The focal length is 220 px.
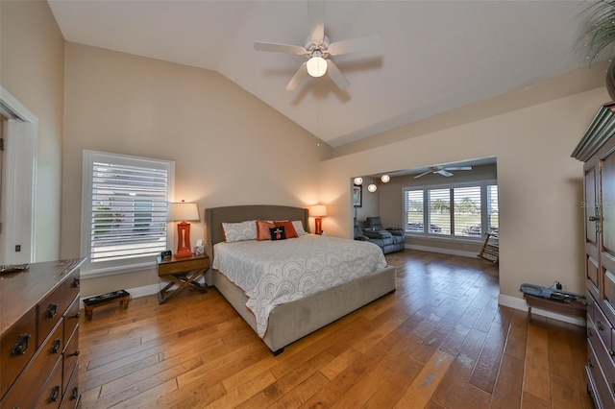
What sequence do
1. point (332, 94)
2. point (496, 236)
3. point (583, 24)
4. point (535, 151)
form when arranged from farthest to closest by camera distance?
point (496, 236) > point (332, 94) > point (535, 151) > point (583, 24)

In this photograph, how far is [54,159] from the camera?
8.10ft

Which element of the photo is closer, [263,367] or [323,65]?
[263,367]

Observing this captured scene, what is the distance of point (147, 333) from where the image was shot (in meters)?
2.26

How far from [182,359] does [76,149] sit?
9.56 feet

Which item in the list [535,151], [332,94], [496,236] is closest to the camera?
[535,151]

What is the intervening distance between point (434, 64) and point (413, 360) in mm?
3465

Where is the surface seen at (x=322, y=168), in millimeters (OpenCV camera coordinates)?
(381, -921, 5531)

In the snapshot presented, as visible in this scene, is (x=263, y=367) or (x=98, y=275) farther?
(x=98, y=275)

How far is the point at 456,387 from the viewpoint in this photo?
159 centimetres

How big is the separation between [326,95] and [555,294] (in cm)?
414

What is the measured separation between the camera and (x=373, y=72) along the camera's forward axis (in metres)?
3.23

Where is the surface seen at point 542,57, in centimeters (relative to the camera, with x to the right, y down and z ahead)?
(275, -173, 253)

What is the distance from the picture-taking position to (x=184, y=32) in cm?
294

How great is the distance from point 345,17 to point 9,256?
4172 mm

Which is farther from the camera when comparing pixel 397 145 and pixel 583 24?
pixel 397 145

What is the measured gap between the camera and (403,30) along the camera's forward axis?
2.59 meters

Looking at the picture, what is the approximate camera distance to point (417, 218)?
22.0 feet

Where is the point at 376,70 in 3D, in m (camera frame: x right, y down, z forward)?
(1.01, -1.97, 3.18)

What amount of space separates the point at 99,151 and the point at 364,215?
20.9 ft

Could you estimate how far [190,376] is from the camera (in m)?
1.70

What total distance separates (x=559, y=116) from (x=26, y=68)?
5.41m

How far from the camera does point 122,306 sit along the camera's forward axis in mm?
2812
